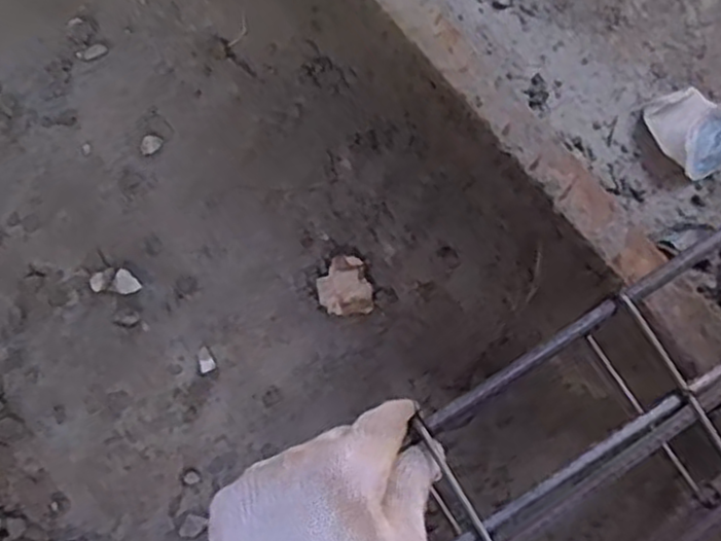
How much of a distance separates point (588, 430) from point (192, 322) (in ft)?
1.343

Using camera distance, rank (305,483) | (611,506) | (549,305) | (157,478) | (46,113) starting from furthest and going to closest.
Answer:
(46,113) > (157,478) > (549,305) > (611,506) > (305,483)

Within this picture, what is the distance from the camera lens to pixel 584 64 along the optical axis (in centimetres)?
78.1

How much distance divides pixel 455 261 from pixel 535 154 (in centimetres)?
15.6

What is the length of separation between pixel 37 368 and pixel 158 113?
0.309 metres

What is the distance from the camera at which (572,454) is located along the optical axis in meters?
0.641

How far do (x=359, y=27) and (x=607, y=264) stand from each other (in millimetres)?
311

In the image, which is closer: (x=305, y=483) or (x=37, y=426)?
(x=305, y=483)

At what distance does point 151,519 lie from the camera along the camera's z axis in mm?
713

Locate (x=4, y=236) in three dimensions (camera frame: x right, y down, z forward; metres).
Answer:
(-0.391, -0.038, 0.818)

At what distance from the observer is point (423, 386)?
74.2 cm

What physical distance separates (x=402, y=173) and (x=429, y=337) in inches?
6.52

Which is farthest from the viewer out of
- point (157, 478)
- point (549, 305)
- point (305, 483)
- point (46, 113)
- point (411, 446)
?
point (46, 113)

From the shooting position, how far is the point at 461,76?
63.2 centimetres

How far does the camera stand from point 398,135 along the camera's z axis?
0.735 m

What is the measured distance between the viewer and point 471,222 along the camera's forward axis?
698 millimetres

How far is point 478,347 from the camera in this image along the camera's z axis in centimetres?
72.4

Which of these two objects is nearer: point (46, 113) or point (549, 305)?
point (549, 305)

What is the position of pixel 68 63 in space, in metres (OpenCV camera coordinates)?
(-0.341, -0.242, 0.873)

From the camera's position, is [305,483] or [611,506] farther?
[611,506]

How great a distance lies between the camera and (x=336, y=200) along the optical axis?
789mm

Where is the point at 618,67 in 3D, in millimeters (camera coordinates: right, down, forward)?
(266, -209, 784)

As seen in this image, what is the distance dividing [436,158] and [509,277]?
12.9 centimetres
